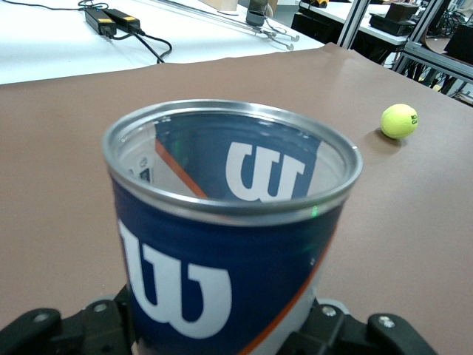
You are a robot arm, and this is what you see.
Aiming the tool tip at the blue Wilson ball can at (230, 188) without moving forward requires 0 inches to the right and 2 inches up.
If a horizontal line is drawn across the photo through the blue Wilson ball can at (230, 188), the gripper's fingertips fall below it.
